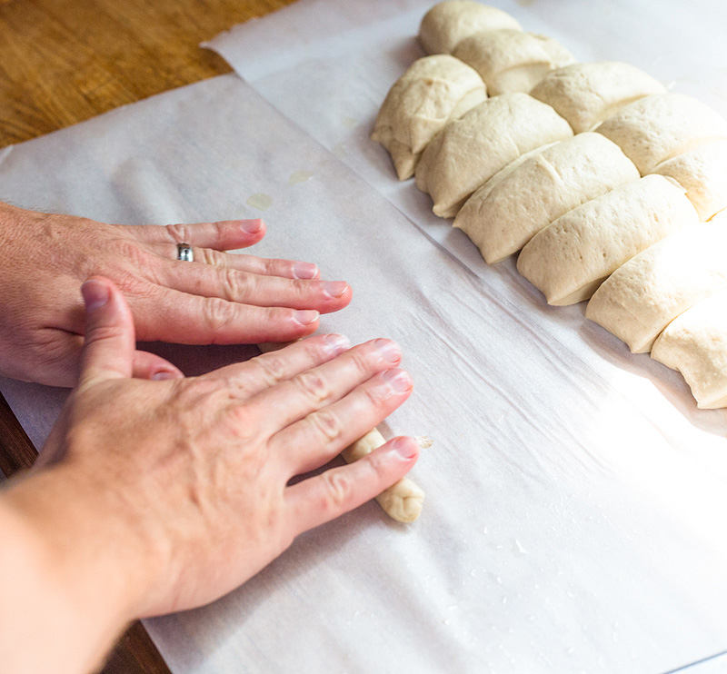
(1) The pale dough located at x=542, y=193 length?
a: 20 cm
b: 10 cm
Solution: b
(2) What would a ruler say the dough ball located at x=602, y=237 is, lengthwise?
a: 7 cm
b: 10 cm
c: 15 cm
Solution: b
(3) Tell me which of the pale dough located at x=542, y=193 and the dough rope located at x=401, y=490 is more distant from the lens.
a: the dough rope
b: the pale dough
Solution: b
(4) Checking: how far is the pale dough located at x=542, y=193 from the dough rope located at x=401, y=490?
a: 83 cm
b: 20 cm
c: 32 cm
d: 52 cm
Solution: b
